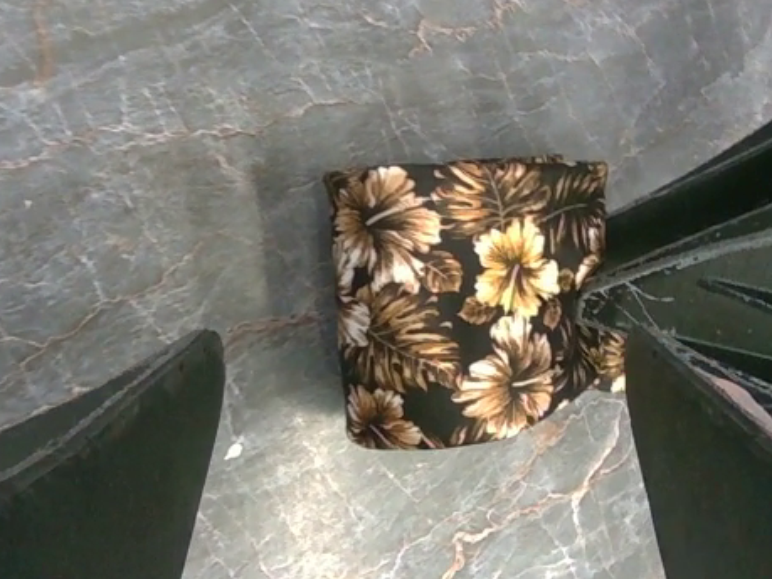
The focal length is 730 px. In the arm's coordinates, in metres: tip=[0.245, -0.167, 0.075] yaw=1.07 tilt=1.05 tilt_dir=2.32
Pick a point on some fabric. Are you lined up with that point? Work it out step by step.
Fabric: at (470, 236)
Spot straight below the gripper: (370, 342)
Offset right in the image ≈ 0.020 m
Offset up in the image ≈ 0.024 m
Image right, in the arm's axes = (cos(yaw), sin(yaw)) = (cos(1.07), sin(1.07)) = (0.480, 0.877)
Image up, in the arm's axes = (-sin(yaw), cos(yaw)) = (-0.877, 0.480)
Move = offset right × image right + offset up × image up = 0.020 × (0.480, 0.877) + 0.024 × (-0.877, 0.480) = (-0.011, 0.029) m
Target = tip + move = (0.245, -0.167) + (-0.011, 0.029) = (0.234, -0.138) m
Distance to move = √((-0.011)² + 0.029²) = 0.031 m
Lined up (within 0.02 m)? 0.031 ≥ 0.02, so no
